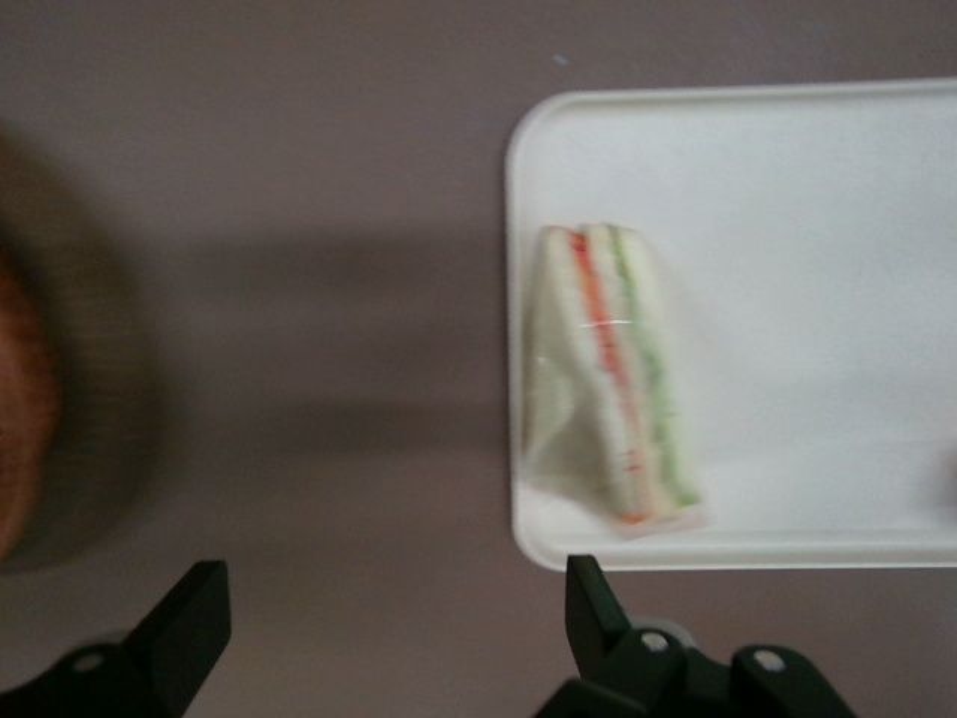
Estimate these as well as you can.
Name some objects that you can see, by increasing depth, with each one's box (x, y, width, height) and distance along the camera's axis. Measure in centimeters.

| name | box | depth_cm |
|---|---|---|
| wrapped sandwich | [525, 224, 175, 304] | 26.4 |
| white tray | [507, 81, 450, 489] | 30.0 |
| brown round object | [0, 253, 60, 303] | 30.6 |

